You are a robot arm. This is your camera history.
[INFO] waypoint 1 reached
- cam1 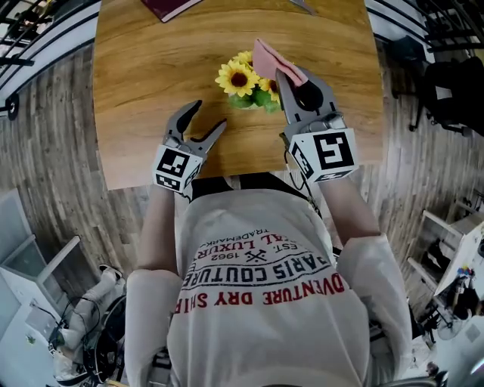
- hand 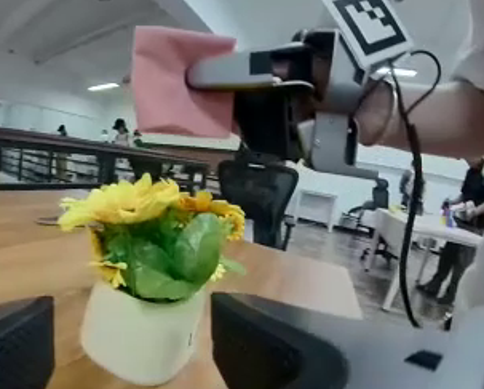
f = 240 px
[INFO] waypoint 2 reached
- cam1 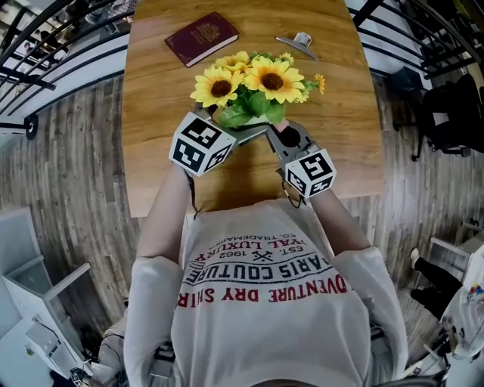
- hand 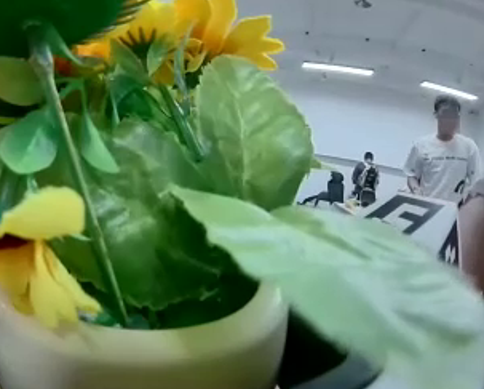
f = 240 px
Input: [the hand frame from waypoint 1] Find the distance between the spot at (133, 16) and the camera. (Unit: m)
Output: Looking through the camera, the spot at (133, 16) is about 3.219 m away.
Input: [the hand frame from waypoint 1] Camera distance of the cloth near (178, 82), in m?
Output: From the lens, the cloth near (178, 82) is about 0.204 m away.
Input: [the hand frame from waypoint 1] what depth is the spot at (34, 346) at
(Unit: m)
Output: Measured from the camera, the spot at (34, 346) is 0.049 m away.
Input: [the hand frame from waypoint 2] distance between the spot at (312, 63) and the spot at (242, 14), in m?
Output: Measured point to point, the spot at (312, 63) and the spot at (242, 14) are 1.627 m apart.
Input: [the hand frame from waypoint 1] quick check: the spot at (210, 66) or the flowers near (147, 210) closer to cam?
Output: When the spot at (210, 66) and the flowers near (147, 210) are compared by distance to the camera, the closer is the flowers near (147, 210).
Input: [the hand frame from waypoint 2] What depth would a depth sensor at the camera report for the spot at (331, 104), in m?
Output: Relative to the camera, the spot at (331, 104) sits at a depth of 5.330 m.
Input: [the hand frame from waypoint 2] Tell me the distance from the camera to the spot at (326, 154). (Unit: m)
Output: The estimated depth of the spot at (326, 154) from the camera is 5.599 m.
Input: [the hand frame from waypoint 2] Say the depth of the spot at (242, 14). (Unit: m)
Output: Seen from the camera, the spot at (242, 14) lies at a depth of 3.457 m.
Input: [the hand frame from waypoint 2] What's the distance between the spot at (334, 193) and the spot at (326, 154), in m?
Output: The estimated distance from the spot at (326, 154) to the spot at (334, 193) is 1.172 m.
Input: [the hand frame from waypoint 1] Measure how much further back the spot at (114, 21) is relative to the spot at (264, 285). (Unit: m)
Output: Seen from the camera, the spot at (114, 21) lies further off than the spot at (264, 285) by about 2.838 m.
